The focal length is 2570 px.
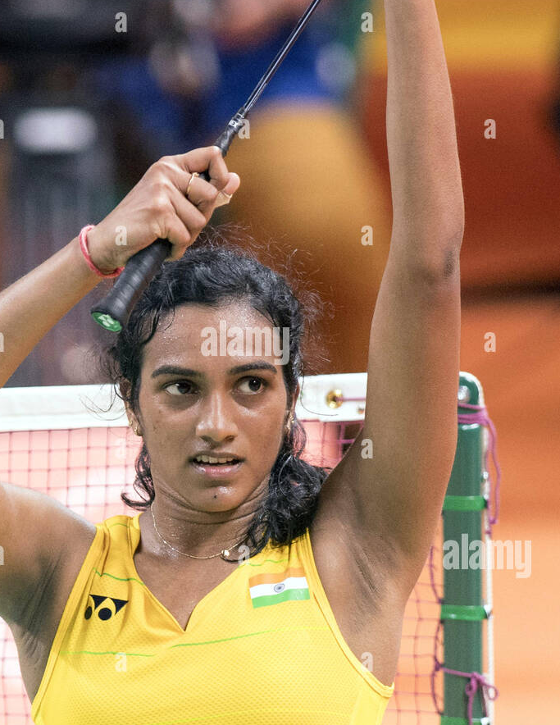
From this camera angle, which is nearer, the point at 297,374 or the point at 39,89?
the point at 297,374

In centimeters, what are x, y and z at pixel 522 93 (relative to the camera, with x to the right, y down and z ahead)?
(170, -188, 1804)

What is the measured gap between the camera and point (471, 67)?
1797 cm

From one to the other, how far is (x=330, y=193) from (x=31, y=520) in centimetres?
1055

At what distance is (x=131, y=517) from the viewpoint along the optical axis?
13.2ft

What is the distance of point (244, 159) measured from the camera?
531 inches

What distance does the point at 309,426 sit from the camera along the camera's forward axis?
18.6 ft

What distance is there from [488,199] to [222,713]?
1494cm

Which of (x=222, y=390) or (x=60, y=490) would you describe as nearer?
(x=222, y=390)

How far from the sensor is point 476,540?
523 centimetres

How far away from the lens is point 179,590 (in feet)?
12.3

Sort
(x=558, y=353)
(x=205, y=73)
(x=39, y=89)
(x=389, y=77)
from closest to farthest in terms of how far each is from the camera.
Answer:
(x=389, y=77) → (x=39, y=89) → (x=205, y=73) → (x=558, y=353)

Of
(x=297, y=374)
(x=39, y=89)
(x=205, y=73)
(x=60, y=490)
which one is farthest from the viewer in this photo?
(x=205, y=73)

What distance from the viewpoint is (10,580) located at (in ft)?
12.4

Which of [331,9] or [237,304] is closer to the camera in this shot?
[237,304]

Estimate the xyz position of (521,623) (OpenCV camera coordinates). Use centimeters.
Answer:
(98, 105, 1039)

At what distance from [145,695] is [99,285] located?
9.87ft

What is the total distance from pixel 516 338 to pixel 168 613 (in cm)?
1325

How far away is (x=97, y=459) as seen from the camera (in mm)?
5911

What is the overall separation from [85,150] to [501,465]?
476 cm

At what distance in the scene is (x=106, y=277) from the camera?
11.7ft

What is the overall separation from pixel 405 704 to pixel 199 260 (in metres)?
4.86

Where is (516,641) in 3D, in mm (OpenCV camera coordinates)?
(924, 1093, 10076)
